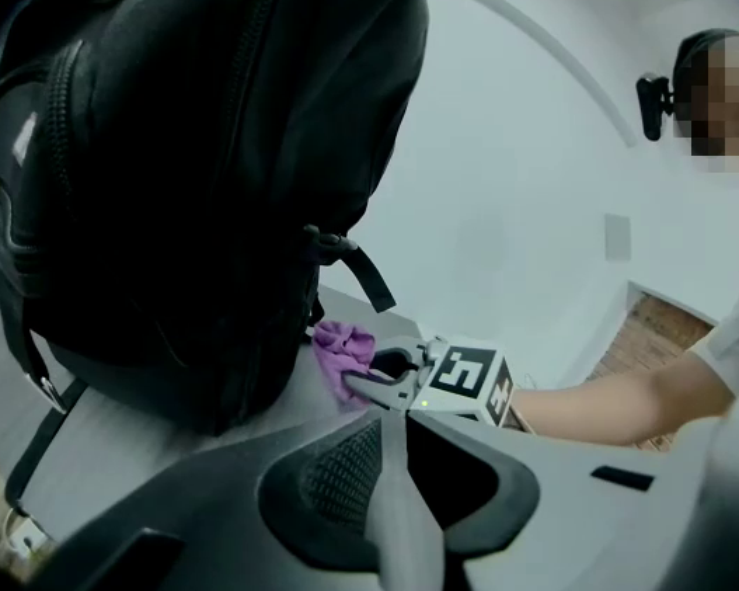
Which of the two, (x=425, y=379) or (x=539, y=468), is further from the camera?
(x=425, y=379)

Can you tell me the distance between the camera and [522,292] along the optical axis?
78.0 centimetres

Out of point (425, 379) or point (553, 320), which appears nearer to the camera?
point (425, 379)

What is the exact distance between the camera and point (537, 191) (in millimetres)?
655

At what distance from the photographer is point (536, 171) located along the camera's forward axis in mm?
629

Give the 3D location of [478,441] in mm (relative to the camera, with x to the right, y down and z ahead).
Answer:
(38, 51, 59)

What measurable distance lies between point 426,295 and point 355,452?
30.02 inches

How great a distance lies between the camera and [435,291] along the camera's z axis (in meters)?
0.79

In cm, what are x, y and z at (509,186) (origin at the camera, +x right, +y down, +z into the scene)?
(51.4, -42.2, 65.7)

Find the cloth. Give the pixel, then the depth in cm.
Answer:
(341, 347), 27.3 cm

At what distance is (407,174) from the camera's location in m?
0.66

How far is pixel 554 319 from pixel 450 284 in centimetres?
59.5

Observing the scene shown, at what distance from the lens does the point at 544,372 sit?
859 mm

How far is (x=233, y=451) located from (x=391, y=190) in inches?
29.69

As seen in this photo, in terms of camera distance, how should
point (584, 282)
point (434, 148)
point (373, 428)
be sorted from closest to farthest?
1. point (373, 428)
2. point (434, 148)
3. point (584, 282)

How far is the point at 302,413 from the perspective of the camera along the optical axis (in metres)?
0.29

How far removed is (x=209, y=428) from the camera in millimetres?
190

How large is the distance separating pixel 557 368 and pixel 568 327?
23.3cm
